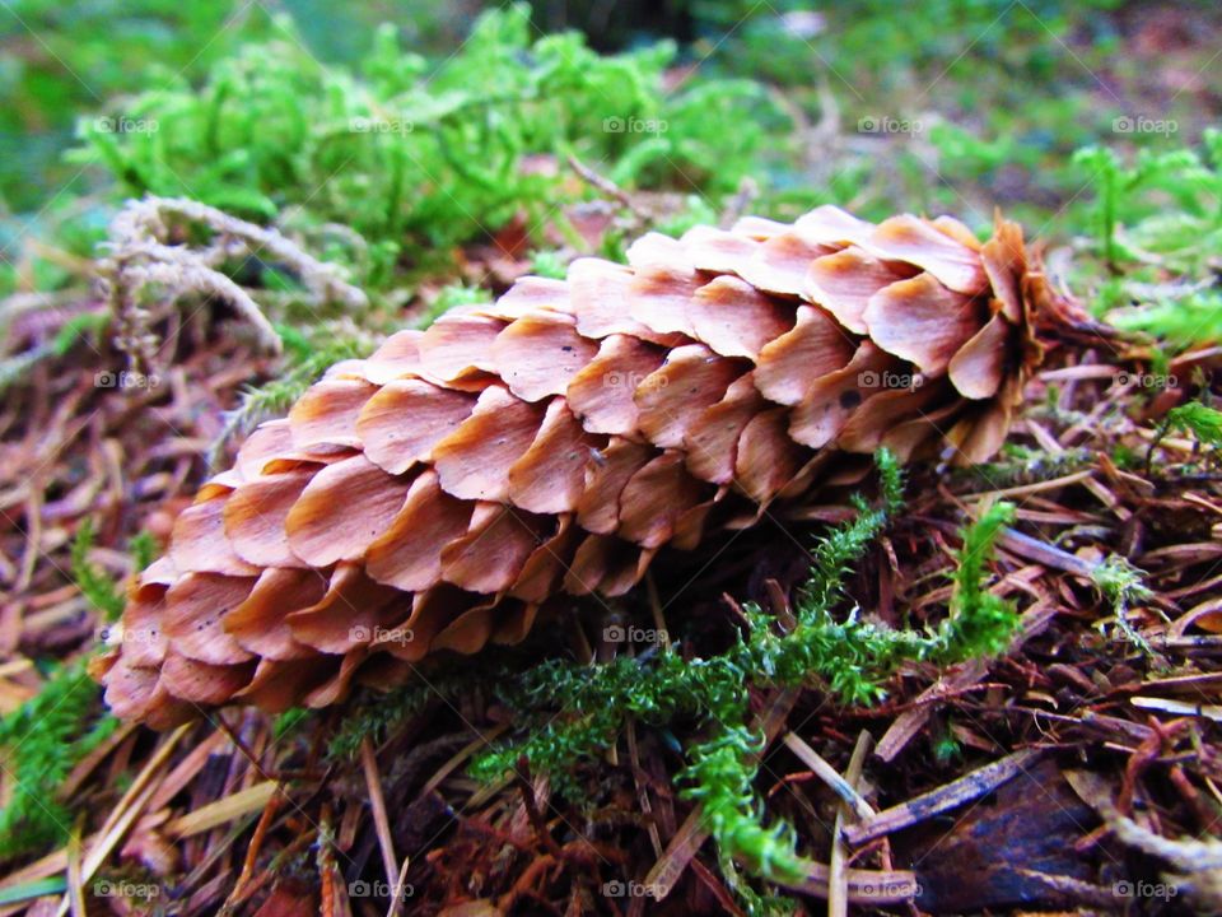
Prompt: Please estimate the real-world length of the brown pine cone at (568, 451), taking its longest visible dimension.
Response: Somewhere around 0.109 meters.

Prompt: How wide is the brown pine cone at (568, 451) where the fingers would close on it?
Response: The brown pine cone at (568, 451): about 0.033 meters.

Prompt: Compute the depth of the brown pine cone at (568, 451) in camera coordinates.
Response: I'd estimate 0.110 meters.

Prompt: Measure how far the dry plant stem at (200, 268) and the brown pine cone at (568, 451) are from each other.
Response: About 0.063 meters.

